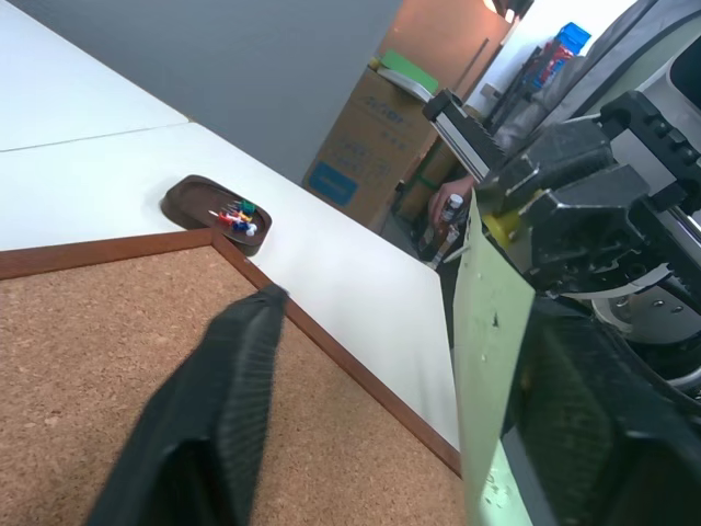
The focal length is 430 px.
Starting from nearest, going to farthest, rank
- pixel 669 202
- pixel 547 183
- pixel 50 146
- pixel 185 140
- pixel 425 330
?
pixel 547 183 < pixel 669 202 < pixel 50 146 < pixel 425 330 < pixel 185 140

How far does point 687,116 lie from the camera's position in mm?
124

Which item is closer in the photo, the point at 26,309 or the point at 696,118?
the point at 696,118

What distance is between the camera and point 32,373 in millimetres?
174

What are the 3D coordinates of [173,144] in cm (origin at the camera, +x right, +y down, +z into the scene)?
(-19.6, -13.7, 47.4)

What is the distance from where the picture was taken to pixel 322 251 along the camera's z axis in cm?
46.3

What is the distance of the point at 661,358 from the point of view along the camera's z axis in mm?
242

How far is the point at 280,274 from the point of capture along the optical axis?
0.37m

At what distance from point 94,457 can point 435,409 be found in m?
0.24

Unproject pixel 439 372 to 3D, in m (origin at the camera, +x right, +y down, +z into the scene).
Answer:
(0.081, 0.095, 0.390)

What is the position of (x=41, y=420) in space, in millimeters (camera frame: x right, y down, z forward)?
(-117, 58, 161)

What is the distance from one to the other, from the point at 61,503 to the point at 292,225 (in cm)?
35.5

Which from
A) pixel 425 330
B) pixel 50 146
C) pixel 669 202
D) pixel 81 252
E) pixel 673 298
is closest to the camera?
pixel 669 202

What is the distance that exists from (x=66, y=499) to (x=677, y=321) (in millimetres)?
288

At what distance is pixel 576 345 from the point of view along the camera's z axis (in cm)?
7.4

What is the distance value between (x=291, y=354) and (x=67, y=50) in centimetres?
51.8

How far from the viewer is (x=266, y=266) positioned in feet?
1.21

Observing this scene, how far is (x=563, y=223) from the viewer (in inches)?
2.80

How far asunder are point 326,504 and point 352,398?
77 millimetres

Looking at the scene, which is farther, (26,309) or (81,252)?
(81,252)

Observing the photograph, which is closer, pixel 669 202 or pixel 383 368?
pixel 669 202

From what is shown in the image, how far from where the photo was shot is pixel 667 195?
0.352 feet

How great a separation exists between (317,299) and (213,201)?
5.06 inches
